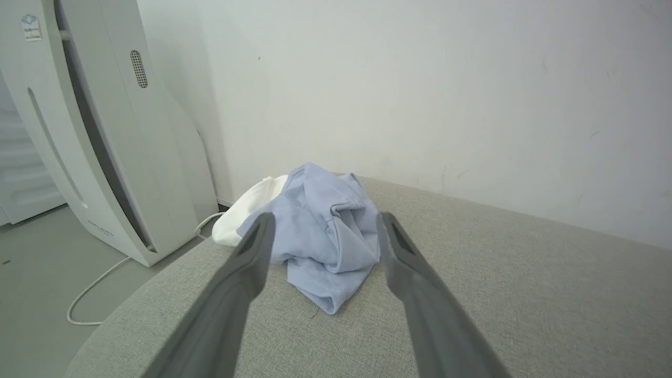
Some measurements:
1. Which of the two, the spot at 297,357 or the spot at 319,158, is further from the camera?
The farther one is the spot at 319,158.
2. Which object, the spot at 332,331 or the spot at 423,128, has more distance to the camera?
I think the spot at 423,128.
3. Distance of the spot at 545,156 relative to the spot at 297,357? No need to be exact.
They're about 58 centimeters apart.
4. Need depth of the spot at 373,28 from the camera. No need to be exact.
Roughly 55 centimeters.
